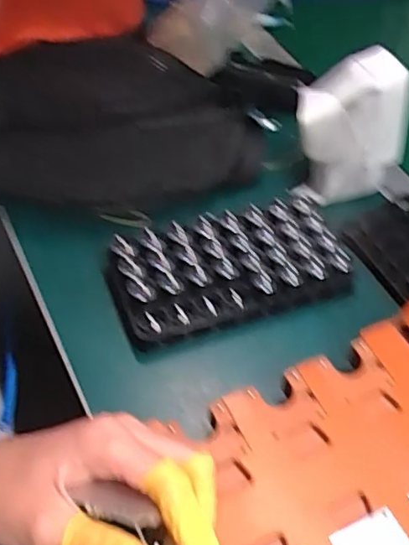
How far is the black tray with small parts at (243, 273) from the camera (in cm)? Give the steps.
Opposite edges: (113, 300), (337, 236)
Physical size ≈ 19.6 cm
Apparent size = sqrt((337 - 113)^2 + (300 - 236)^2) = 233 px
Focal length ≈ 580 px
Depth = focal length * physical size / apparent size = 580 * 19.6 / 233 = 48.8 cm
